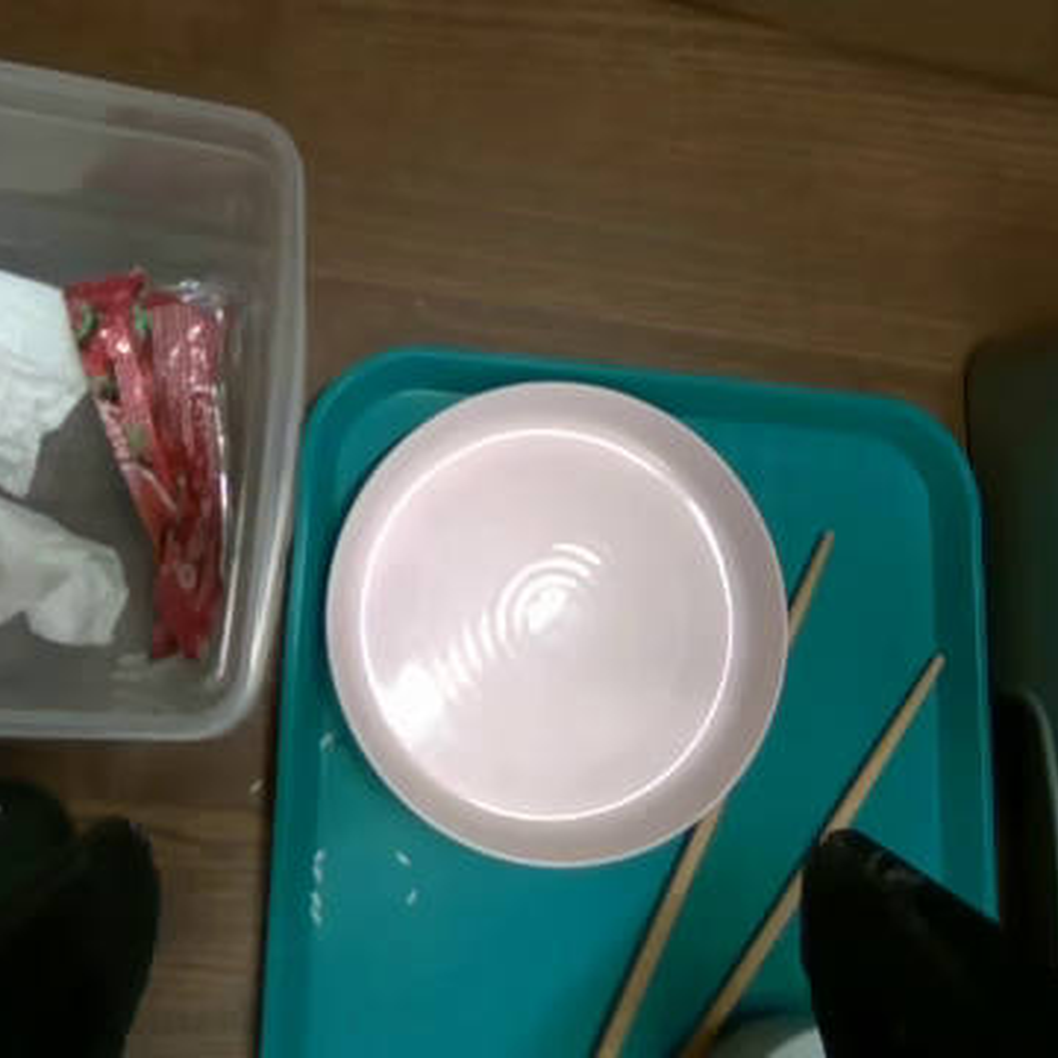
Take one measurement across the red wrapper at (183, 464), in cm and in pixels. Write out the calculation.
True span ~ 12.5 cm
Opposite edges: (137, 272), (220, 615)
Span in pixels = sqrt((220 - 137)**2 + (615 - 272)**2) = 353 px
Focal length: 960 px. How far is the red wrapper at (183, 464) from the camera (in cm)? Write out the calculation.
Distance from the camera = focal length * true span / span in pixels = 960 * 12.5 / 353 = 34.0 cm
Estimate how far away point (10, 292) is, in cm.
33.6
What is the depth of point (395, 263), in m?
0.40
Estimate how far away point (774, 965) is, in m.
0.39
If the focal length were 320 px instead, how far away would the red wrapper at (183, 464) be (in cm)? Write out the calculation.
Distance from the camera = focal length * true span / span in pixels = 320 * 12.5 / 353 = 11.3 cm
